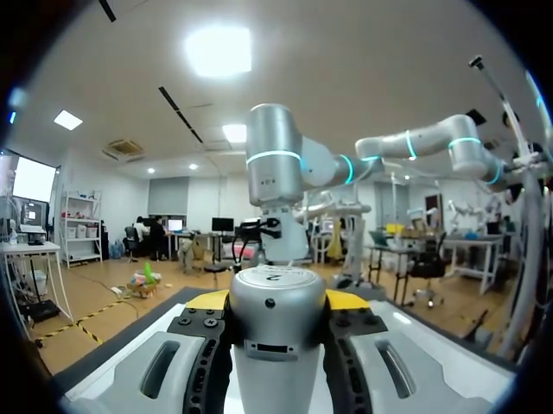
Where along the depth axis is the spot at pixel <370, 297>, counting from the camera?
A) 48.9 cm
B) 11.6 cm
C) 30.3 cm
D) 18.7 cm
A)
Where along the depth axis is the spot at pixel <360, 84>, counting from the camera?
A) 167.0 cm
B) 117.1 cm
A)
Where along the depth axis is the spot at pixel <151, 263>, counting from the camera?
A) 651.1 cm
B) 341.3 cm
B)
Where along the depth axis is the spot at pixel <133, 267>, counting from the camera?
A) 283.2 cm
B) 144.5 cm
A)
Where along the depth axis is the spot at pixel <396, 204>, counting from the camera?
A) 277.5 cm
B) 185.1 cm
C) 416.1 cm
C)
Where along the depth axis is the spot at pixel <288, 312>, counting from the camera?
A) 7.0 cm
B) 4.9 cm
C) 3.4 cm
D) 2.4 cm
A)
